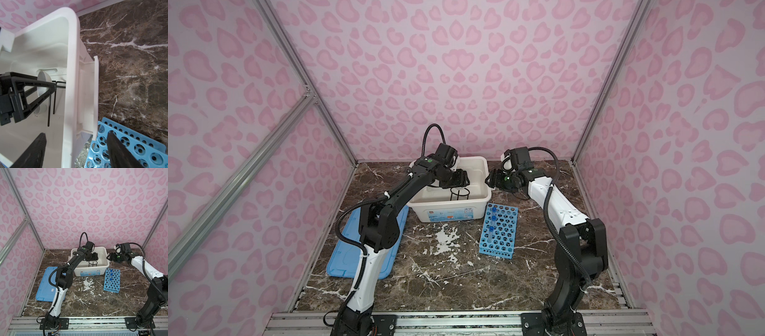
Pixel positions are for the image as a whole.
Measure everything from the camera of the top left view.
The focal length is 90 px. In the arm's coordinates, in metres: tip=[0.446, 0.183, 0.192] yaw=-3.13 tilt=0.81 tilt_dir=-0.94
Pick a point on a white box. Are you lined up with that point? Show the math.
White box: pixel (73, 43)
Where the gripper would land if lowered vertically: (87, 129)
Gap right in the picture ≈ -0.006 m
Gap up in the picture ≈ 0.102 m
Picture right, in the arm's axes = (cos(yaw), sin(yaw)) = (cos(-3.13), sin(-3.13)) = (-1.000, -0.012)
Picture up, in the arm's axes = (-sin(yaw), cos(yaw)) = (0.012, -1.000)
Move = gap right × picture right + gap up × picture up = -0.006 × (-1.000, -0.012) + 0.102 × (0.012, -1.000) = (0.007, -0.102) m
New position = tip + move = (0.446, 0.183) + (0.007, -0.102) = (0.453, 0.081) m
Distance to move = √(0.007² + (-0.102)²) = 0.102 m
Lined up (within 0.02 m)? 0.102 ≥ 0.02, so no
